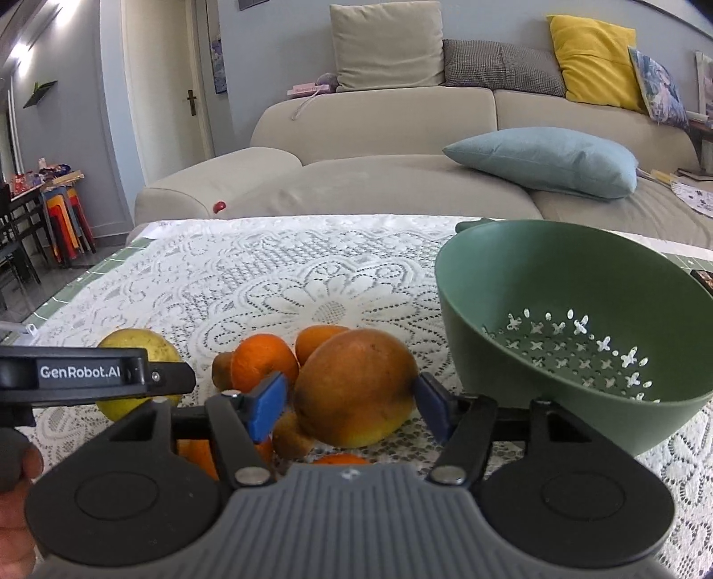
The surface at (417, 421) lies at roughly 19.0 cm from the camera.
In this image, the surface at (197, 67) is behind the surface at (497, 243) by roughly 196.9 cm.
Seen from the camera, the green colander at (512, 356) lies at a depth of 10.1 cm.
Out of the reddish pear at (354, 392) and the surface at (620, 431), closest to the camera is the surface at (620, 431).
